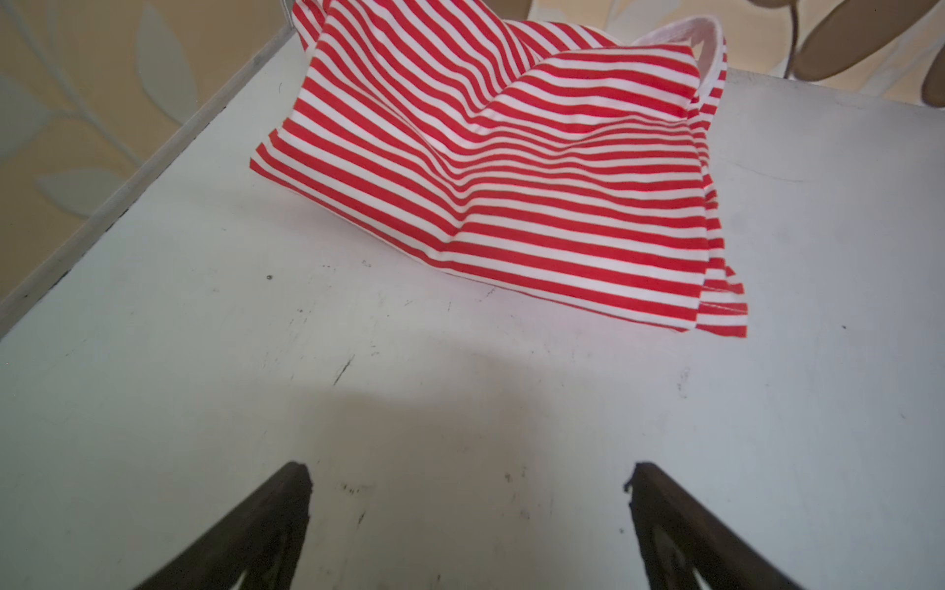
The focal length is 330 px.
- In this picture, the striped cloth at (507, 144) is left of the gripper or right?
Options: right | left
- right
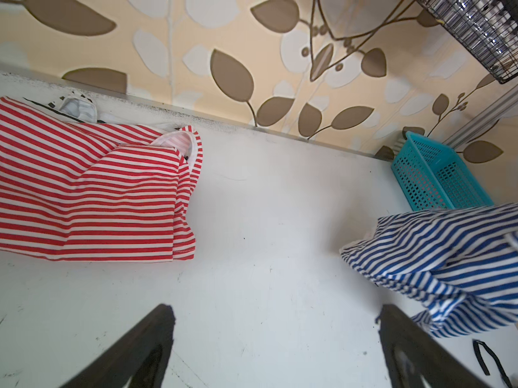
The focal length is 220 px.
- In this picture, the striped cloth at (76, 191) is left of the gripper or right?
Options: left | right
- left
